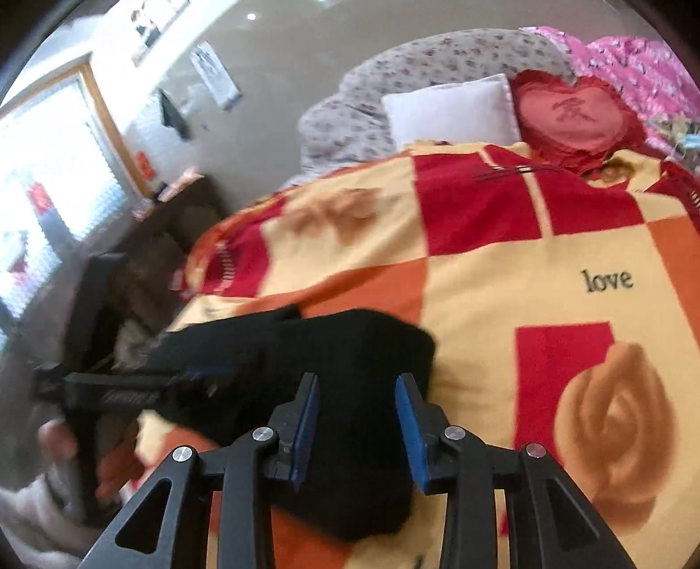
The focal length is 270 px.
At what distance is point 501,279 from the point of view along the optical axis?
224 millimetres

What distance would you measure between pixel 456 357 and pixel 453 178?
20.2cm

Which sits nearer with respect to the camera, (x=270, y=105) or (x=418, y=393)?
(x=418, y=393)

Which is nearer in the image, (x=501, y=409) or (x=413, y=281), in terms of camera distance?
(x=501, y=409)

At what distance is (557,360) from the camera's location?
0.486ft

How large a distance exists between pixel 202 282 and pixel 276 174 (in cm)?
113.2

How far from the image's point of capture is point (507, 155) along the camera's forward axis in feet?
1.183

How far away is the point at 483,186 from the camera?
258 millimetres

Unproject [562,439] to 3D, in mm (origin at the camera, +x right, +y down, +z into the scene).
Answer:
(130, 89, 108)

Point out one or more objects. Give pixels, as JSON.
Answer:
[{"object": "pants", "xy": [350, 378]}]

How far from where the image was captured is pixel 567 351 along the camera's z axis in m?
0.148

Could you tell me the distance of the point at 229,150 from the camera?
4.739 feet

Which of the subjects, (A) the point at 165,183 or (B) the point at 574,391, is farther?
(A) the point at 165,183

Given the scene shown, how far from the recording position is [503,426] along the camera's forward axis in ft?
0.441

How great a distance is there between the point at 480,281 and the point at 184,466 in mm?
252

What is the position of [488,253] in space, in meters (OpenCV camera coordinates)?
(0.134, -0.033, 0.242)

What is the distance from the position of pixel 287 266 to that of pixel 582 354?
1.213 ft

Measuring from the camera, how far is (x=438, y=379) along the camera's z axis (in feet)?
0.599
